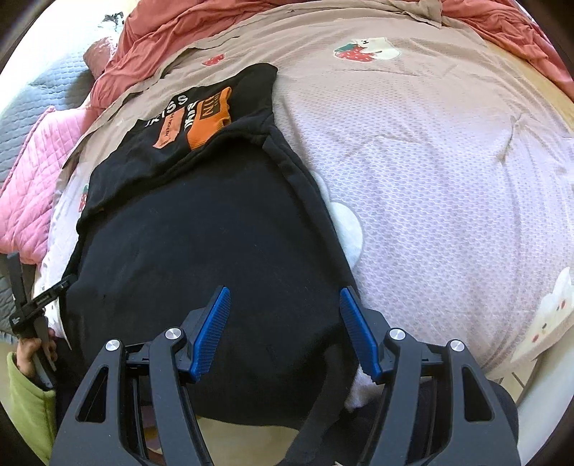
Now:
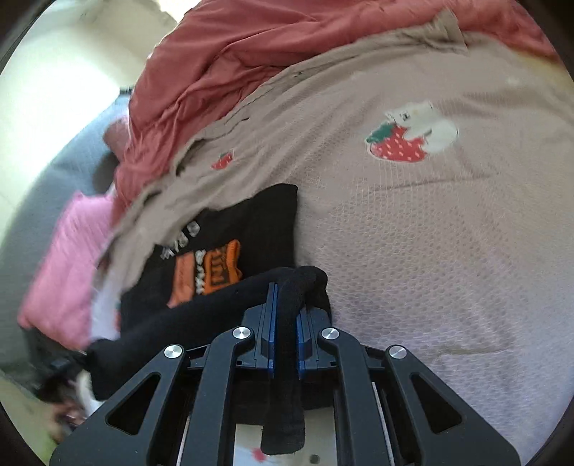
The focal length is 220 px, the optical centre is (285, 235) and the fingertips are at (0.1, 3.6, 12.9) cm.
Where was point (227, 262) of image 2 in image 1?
[220, 98]
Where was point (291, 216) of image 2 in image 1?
[272, 81]
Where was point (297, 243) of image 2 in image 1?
[275, 93]
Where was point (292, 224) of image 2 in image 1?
[273, 82]
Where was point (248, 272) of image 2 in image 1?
[235, 106]
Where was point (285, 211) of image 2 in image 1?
[267, 77]
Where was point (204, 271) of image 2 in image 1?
[195, 112]
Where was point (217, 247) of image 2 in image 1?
[209, 96]
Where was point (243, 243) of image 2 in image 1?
[233, 90]
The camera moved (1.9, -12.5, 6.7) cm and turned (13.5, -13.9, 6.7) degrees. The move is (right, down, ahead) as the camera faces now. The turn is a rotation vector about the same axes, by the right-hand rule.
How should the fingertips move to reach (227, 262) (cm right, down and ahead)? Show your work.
Same point in image 1: (220, 98)
Lens distortion: too large to triangulate
Estimated depth ≈ 20.0 cm
Right of the camera = (x - centre x) * depth / focal length = (227 - 285) * 20.0 / 220 = -5.3 cm
Down from the camera = (y - centre y) * depth / focal length = (262 - 235) * 20.0 / 220 = 2.5 cm
From the fingertips = (right, down, depth) - fingertips = (-5.3, 2.5, 20.0) - (0.1, 3.6, 12.9) = (-5.4, -1.1, 7.1) cm
Between the fingers? no
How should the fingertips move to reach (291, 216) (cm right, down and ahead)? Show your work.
Same point in image 1: (272, 81)
Lens distortion: too large to triangulate
Estimated depth ≈ 20.1 cm
Right of the camera = (x - centre x) * depth / focal length = (291 - 285) * 20.1 / 220 = 0.5 cm
Down from the camera = (y - centre y) * depth / focal length = (216 - 235) * 20.1 / 220 = -1.7 cm
From the fingertips = (right, down, depth) - fingertips = (0.5, -1.7, 20.1) - (0.1, 3.6, 12.9) = (0.4, -5.3, 7.2) cm
Between the fingers? no
